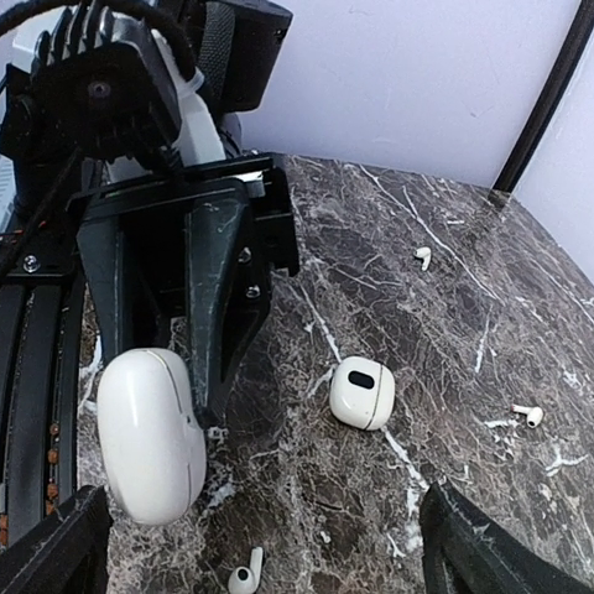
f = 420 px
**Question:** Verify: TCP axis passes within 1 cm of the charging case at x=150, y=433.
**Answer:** No

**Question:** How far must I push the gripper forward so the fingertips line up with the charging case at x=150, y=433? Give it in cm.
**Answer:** 1.8 cm

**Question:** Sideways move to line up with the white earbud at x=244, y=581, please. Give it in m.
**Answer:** Left: 0.011 m

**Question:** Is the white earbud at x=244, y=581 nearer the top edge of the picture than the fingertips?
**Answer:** No

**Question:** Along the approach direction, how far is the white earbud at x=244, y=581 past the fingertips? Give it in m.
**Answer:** 0.043 m

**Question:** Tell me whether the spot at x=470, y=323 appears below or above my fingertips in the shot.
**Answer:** Above

